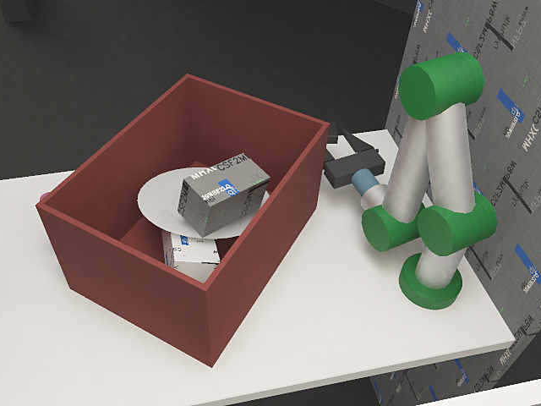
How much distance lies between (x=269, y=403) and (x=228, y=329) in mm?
843

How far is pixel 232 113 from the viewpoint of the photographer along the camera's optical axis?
101.5cm

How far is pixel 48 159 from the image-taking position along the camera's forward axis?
88.98 inches

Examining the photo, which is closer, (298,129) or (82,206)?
(82,206)

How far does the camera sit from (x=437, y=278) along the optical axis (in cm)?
90.3

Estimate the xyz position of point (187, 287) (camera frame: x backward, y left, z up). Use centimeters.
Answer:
(-69.9, 11.1, -11.2)

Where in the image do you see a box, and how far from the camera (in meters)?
(222, 194), 0.819 meters

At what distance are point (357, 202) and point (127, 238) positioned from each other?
472 mm

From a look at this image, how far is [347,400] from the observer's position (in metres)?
1.603

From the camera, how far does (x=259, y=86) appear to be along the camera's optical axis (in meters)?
2.689

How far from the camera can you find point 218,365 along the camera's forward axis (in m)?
0.845

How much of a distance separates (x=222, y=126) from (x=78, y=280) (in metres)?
0.402

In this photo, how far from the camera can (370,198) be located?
0.959 metres

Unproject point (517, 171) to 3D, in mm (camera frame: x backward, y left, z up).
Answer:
(-837, -382, 49)

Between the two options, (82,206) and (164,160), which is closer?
(82,206)

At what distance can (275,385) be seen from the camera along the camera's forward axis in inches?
32.61

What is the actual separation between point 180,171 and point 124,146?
151 mm
